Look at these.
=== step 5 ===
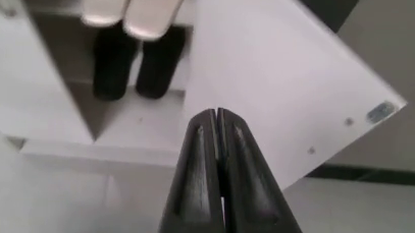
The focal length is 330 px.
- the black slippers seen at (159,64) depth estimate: 31.0 inches
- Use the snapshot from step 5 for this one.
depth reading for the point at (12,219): 37.5 inches
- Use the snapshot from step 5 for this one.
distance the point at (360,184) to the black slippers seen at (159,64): 32.2 inches
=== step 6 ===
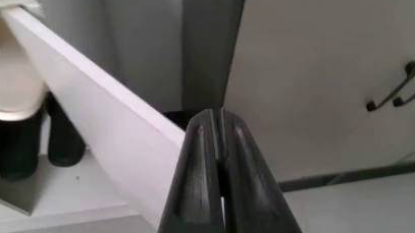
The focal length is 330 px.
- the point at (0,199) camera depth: 31.3 inches
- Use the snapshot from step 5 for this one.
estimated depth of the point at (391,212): 43.5 inches
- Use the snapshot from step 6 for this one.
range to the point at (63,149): 25.8 inches
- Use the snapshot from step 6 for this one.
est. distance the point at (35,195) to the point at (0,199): 3.3 inches
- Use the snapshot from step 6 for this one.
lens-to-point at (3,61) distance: 19.8 inches
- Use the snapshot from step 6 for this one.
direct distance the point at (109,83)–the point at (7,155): 20.8 inches
